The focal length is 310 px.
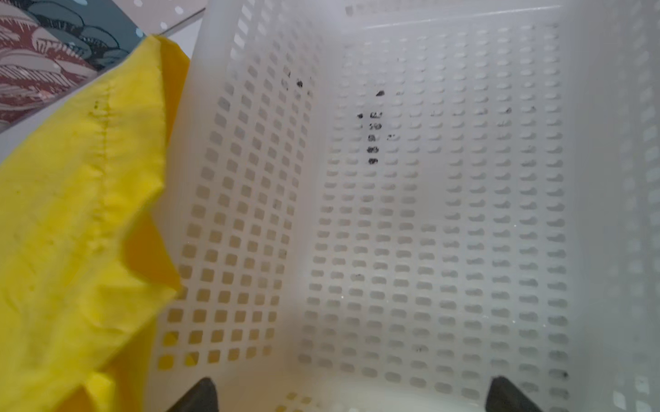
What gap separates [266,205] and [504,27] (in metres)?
0.23

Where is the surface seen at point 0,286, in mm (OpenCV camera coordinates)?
(-156, 36, 158)

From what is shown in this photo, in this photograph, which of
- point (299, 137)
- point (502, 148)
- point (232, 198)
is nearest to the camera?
point (232, 198)

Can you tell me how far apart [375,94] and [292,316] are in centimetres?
18.3

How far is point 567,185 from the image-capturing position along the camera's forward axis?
0.632ft

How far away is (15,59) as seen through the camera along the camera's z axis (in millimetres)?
414

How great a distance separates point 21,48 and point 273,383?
479 millimetres

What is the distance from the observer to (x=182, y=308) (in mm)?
159

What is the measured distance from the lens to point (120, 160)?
0.15 meters

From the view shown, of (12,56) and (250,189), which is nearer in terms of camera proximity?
(250,189)

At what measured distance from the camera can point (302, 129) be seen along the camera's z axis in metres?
0.25

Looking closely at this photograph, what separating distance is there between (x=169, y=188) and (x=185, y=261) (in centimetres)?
3.6

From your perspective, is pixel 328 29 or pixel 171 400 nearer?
pixel 171 400

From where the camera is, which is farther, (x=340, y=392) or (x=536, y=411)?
(x=340, y=392)

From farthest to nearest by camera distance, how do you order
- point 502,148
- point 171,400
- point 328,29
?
point 328,29, point 502,148, point 171,400

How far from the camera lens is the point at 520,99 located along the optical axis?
0.720 ft

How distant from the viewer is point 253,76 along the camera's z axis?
207 millimetres

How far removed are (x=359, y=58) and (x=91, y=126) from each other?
8.07 inches

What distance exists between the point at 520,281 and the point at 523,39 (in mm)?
175

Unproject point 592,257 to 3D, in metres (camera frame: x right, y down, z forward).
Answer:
(0.161, 0.030, 0.174)

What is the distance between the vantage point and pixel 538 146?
0.675 ft

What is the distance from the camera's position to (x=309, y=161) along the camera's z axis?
0.26m

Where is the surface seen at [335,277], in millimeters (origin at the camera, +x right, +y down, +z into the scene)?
(5, 51, 231)
